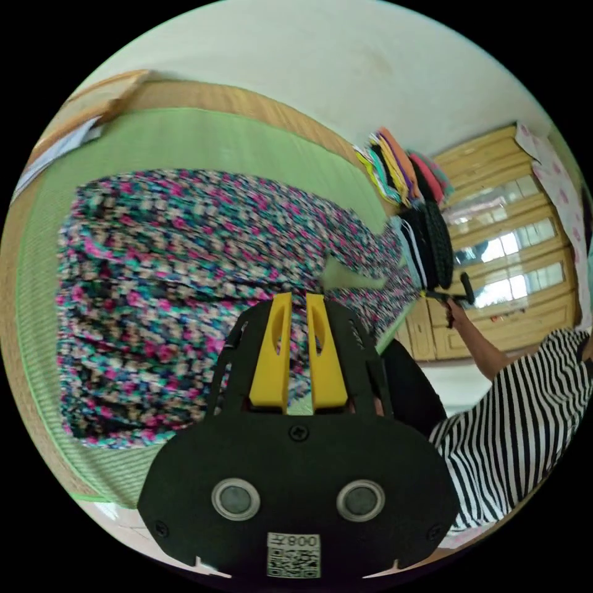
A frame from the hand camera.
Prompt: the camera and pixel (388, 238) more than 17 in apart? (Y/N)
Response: Y

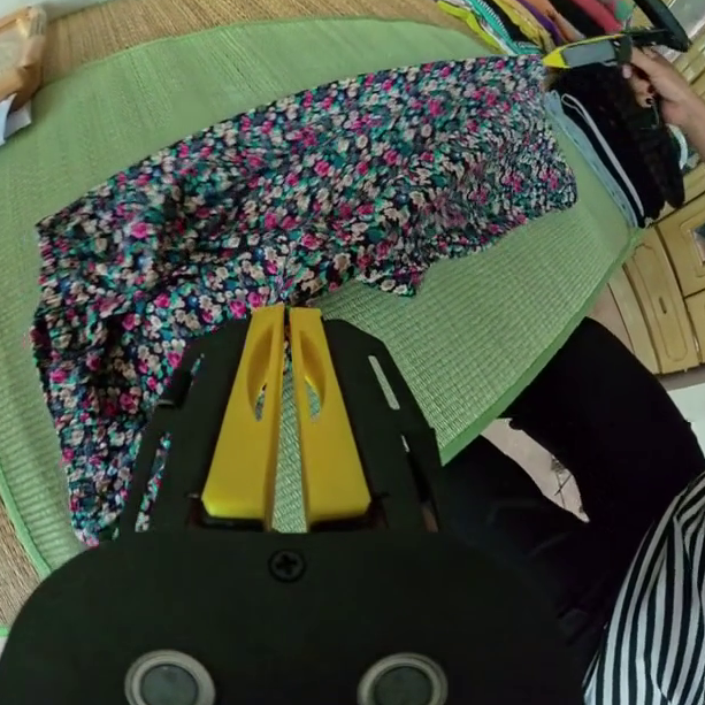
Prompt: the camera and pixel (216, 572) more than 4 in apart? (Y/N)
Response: N

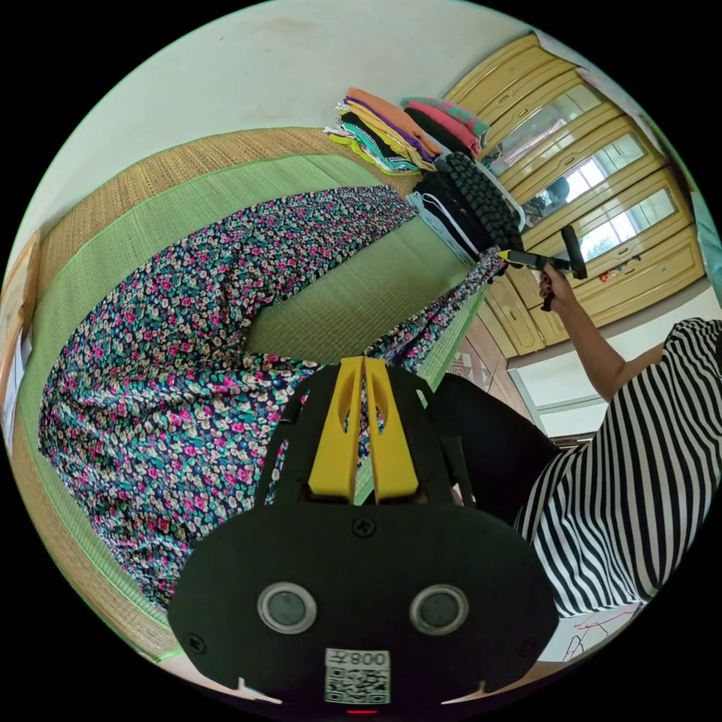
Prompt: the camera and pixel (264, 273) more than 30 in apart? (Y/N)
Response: N

